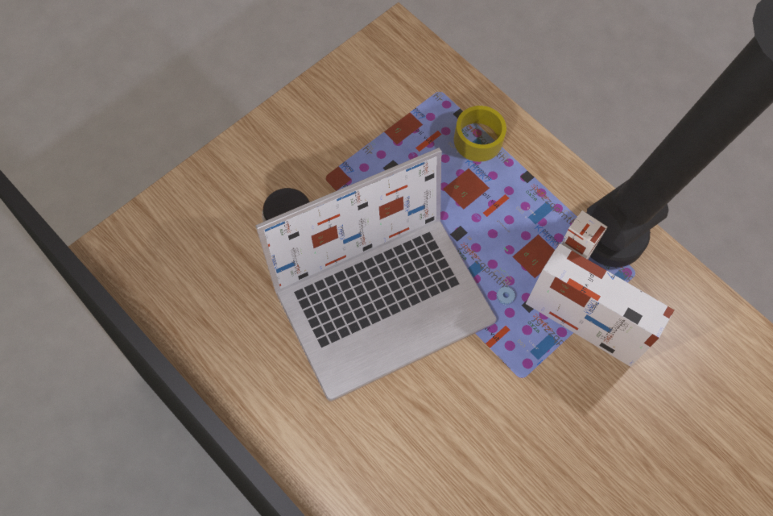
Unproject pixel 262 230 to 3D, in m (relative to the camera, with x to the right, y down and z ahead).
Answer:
(-0.191, -0.041, 1.345)

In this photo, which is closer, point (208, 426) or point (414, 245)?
point (208, 426)

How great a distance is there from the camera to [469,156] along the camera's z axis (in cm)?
162.3

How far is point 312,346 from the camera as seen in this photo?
57.59 inches

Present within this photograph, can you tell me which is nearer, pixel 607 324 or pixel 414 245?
pixel 607 324

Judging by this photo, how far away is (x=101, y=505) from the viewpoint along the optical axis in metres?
2.078

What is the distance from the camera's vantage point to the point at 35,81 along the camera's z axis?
100.37 inches

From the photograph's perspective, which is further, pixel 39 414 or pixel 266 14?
pixel 266 14

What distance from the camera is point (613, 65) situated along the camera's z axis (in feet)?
8.666

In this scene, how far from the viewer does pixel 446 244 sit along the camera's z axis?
1.547 metres

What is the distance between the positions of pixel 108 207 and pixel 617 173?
142.0 cm

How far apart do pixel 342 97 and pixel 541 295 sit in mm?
548

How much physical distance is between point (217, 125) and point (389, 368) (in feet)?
4.243

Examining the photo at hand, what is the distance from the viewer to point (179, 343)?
1.470 meters

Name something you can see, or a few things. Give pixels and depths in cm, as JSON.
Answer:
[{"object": "laptop", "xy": [373, 276], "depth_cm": 151.6}, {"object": "box", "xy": [598, 305], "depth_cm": 137.0}]

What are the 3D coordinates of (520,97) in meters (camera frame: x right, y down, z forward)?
(0.395, -0.473, 2.584)

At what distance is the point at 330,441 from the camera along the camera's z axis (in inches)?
55.61

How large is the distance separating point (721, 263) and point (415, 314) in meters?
1.248
